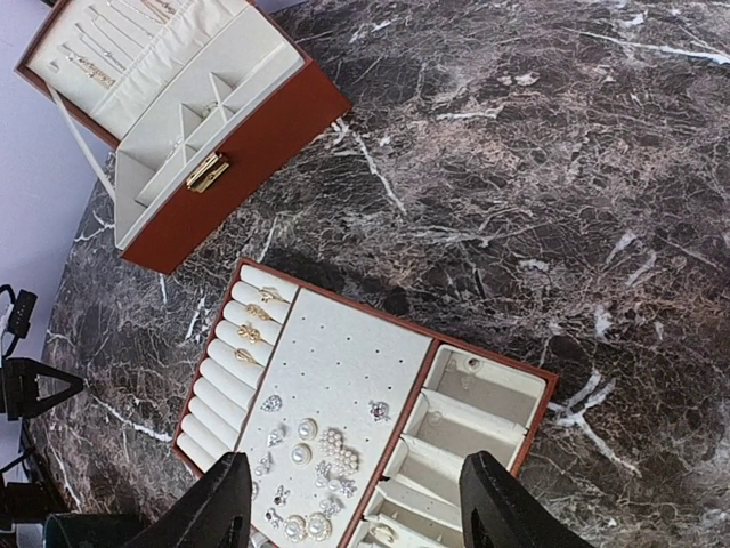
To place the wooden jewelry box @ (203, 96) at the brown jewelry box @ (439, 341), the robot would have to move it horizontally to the right in the image.
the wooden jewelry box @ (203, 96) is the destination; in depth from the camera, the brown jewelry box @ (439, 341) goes farther
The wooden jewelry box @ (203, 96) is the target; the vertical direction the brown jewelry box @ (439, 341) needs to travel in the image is up.
